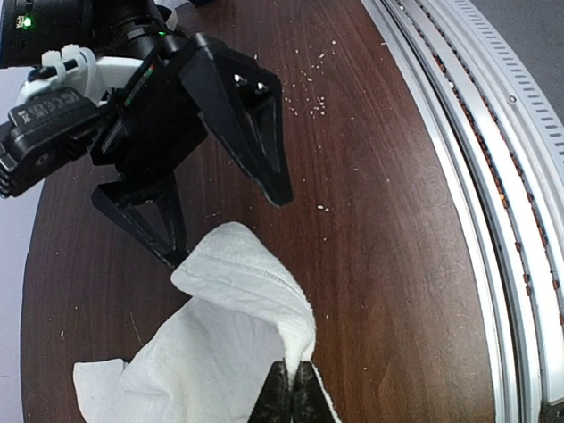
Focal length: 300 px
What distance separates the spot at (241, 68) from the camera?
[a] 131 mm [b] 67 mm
[a] 131 mm
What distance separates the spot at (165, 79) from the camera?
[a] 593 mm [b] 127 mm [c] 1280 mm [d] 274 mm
[b] 127 mm
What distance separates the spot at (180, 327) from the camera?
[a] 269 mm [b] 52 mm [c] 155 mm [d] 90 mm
[a] 269 mm
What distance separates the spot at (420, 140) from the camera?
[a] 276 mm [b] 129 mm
[a] 276 mm
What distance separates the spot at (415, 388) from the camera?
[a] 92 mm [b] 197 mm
[b] 197 mm
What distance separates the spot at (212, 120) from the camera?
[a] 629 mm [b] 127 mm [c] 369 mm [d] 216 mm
[b] 127 mm
